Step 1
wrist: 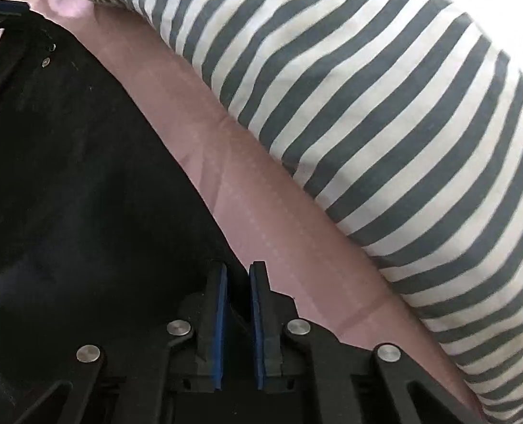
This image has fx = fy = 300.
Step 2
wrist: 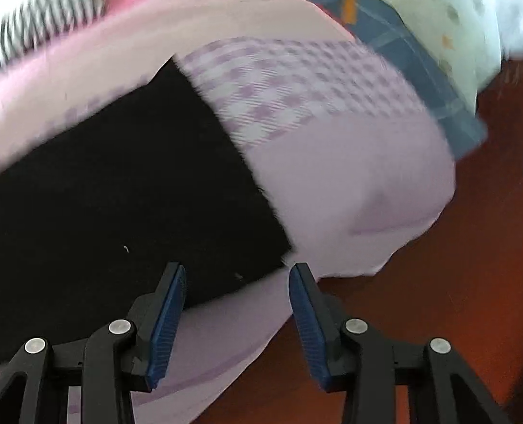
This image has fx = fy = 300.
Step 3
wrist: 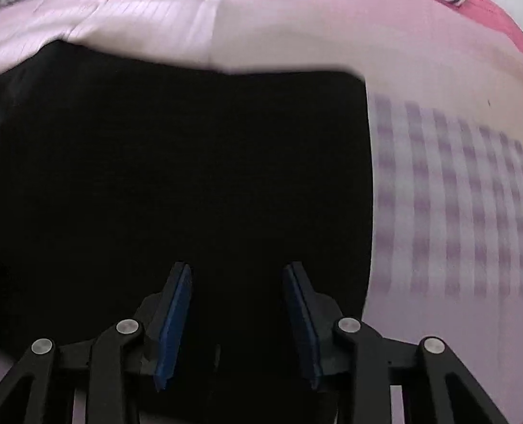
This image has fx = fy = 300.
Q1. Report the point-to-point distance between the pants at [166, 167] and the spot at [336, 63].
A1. 15.2 cm

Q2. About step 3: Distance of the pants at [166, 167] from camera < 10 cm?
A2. no

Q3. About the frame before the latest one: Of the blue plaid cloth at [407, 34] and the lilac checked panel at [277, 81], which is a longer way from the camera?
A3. the blue plaid cloth

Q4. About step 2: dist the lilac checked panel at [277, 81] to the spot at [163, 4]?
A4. 24.8 cm

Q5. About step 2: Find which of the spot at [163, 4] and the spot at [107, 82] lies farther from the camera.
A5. the spot at [163, 4]

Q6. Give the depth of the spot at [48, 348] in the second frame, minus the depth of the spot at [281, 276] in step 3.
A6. -7.0 cm

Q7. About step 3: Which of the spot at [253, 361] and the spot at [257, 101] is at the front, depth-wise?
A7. the spot at [253, 361]

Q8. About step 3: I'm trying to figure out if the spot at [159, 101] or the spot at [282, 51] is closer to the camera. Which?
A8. the spot at [159, 101]

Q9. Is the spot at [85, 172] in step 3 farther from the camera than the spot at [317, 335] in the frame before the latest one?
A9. yes

